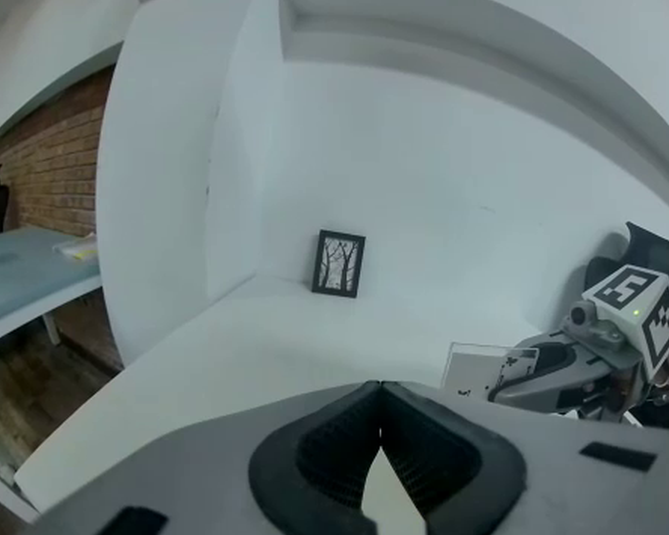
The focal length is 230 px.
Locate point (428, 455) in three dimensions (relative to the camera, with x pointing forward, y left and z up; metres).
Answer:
(0.064, -0.031, -0.070)

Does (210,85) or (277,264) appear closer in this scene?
(210,85)

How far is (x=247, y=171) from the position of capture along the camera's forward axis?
48.5cm

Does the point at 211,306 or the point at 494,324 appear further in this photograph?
the point at 494,324

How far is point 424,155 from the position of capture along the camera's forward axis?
478 mm

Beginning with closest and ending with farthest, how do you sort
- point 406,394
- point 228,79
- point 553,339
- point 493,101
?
point 406,394 < point 553,339 < point 228,79 < point 493,101

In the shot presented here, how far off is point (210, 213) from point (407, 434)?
17.69 inches

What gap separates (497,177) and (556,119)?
27.3 centimetres

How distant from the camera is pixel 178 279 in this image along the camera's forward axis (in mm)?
398

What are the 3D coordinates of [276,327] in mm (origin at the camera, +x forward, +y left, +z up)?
(401, 105, -106)

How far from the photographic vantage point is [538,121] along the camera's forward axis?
1.273 feet

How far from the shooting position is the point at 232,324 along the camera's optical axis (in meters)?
0.388

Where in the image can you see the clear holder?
[476,371]

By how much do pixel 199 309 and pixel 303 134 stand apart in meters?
0.453

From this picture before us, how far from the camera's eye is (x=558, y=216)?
44.0 centimetres

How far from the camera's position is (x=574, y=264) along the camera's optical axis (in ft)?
1.506

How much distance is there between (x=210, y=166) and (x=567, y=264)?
0.932 metres

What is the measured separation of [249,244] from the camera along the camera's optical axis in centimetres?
56.2
